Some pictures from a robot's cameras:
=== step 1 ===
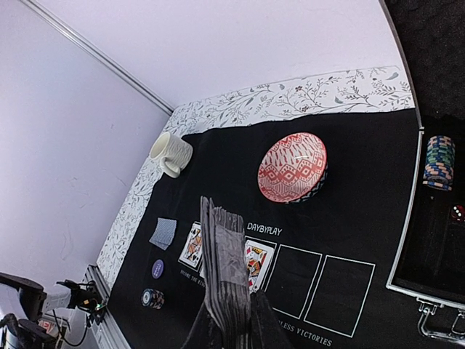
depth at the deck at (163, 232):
58.2 cm
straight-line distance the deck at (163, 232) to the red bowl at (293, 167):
35.8 cm
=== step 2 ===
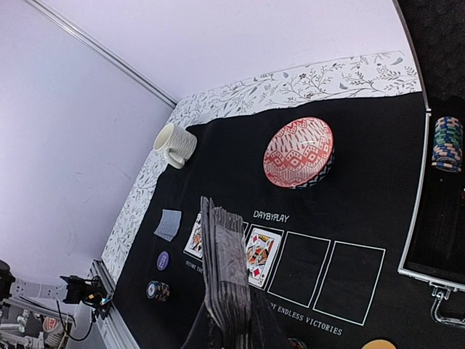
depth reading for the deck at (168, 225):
57.8 cm
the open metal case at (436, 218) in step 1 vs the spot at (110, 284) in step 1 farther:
the spot at (110, 284) in step 1
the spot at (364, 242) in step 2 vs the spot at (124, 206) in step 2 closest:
the spot at (364, 242) in step 2
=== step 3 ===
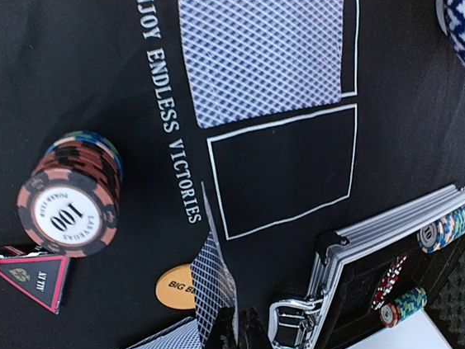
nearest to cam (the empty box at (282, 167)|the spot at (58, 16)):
the spot at (58, 16)
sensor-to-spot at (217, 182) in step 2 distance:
53.1 cm
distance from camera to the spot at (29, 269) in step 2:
67.0 cm
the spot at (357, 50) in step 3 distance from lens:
14.1 cm
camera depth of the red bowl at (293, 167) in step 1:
40.7 cm
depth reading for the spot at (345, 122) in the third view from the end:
39.2 cm
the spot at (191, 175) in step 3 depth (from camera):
14.8 cm
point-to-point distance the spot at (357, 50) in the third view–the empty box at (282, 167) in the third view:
8.4 cm
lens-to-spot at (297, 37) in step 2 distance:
45.5 cm
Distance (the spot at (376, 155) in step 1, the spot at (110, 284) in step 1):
77.9 cm
